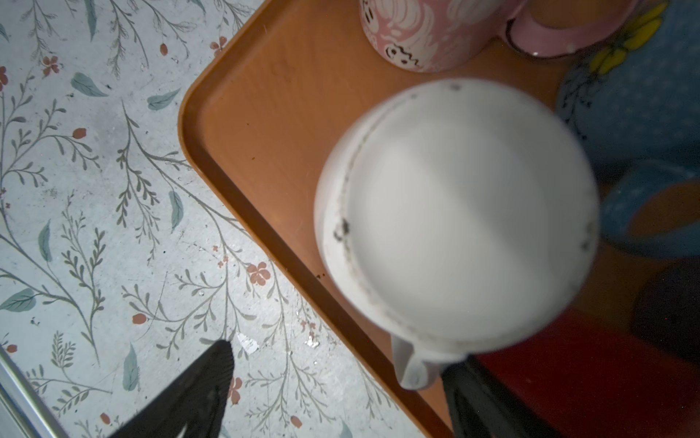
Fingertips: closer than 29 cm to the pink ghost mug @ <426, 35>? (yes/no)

Yes.

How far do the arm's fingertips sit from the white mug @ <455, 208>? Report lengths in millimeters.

Roughly 71 mm.

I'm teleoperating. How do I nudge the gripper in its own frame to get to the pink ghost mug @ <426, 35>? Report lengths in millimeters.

Right: 46 mm, up: 106 mm and forward: 83 mm.

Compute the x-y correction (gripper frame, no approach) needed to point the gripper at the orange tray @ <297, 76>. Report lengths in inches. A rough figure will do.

Left: 1 in and up: 4 in.

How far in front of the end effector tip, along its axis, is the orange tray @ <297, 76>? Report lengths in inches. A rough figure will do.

Roughly 5 in.

